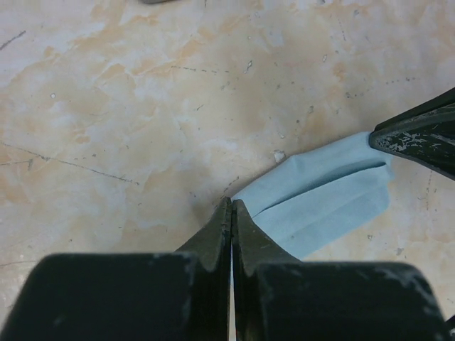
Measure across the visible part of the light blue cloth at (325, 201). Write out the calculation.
True size ≈ 6.4 cm
Edges: (299, 154), (344, 234)
Size in the image = √((344 − 299)² + (234 − 154)²) = 92 px
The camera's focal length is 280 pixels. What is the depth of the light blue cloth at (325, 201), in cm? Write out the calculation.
Depth = focal length × true size / size in the image = 280 × 6.4 / 92 = 19.5 cm
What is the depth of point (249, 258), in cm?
7.5
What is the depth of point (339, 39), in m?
0.211
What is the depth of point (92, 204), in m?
0.155
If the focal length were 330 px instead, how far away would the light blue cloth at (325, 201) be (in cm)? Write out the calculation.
Depth = focal length × true size / size in the image = 330 × 6.4 / 92 = 23.0 cm
